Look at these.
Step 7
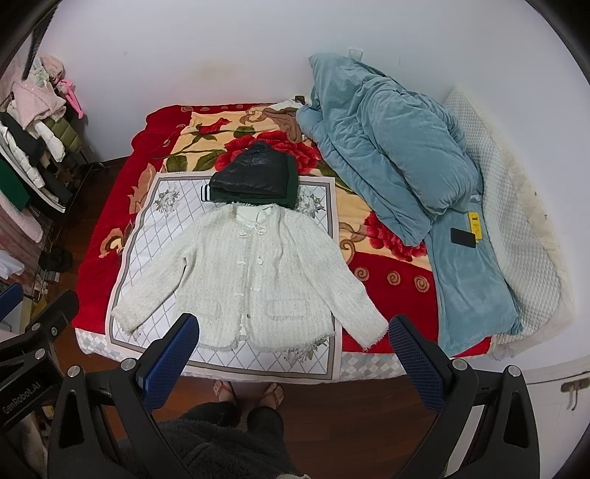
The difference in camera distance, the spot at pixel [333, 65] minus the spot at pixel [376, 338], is 143 millimetres.
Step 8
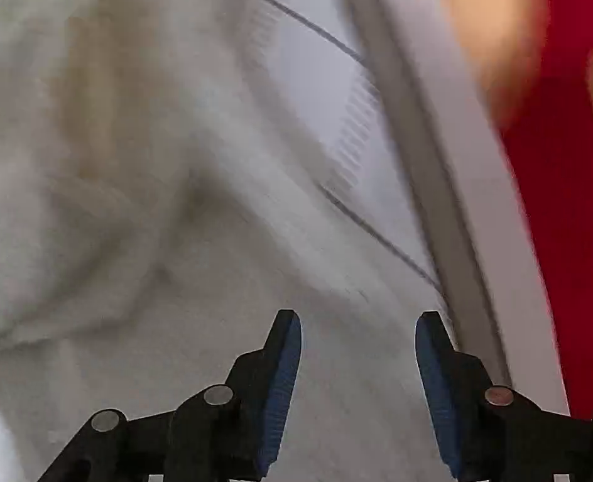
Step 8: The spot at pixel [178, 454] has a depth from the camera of 58 millimetres.
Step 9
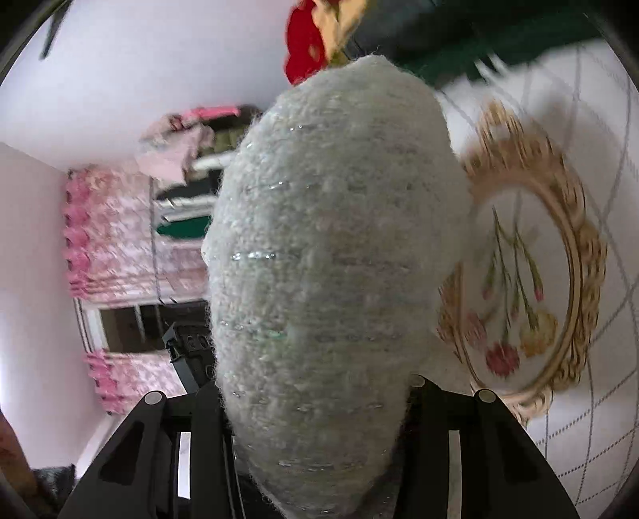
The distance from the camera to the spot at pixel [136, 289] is 1985 millimetres.
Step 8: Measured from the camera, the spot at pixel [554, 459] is 48 millimetres away.
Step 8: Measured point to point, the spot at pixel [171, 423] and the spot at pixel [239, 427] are 13 millimetres apart.
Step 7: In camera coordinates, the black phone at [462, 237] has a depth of 807 millimetres.
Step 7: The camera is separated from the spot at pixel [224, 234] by 804 millimetres.
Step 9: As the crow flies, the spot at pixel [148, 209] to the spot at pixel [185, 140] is 844 millimetres.
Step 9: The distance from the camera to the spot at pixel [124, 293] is 1966 millimetres.
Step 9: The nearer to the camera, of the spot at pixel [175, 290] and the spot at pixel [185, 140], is the spot at pixel [185, 140].
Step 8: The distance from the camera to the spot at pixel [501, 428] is 59 millimetres.
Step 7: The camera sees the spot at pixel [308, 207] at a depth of 892 millimetres.
